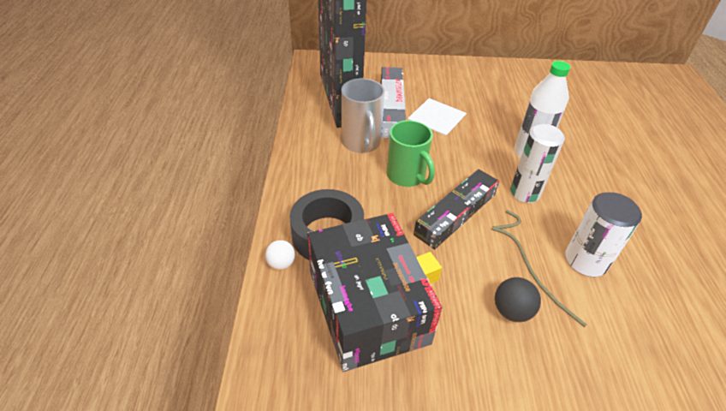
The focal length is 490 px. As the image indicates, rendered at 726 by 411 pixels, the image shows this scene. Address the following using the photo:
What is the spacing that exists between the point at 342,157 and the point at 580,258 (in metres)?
0.441

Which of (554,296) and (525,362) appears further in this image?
(554,296)

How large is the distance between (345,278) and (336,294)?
25 mm

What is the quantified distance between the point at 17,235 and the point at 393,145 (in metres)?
1.420

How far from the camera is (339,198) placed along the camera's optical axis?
0.775 m

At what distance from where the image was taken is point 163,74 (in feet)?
7.509

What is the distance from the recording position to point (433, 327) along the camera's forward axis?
0.622 metres

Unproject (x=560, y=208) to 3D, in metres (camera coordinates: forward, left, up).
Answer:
(0.844, -0.338, -0.005)

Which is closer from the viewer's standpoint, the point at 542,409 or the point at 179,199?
the point at 542,409

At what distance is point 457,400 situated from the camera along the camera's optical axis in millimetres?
608

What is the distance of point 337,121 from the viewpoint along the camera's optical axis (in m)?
0.965

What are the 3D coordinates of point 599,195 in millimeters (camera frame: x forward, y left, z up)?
(693, -333, 14)

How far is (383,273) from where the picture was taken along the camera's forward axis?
621 millimetres

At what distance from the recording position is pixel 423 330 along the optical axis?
24.39 inches

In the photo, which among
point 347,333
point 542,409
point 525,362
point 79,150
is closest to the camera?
point 347,333

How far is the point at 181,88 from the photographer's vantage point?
7.255 ft

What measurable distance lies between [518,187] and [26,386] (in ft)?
4.269
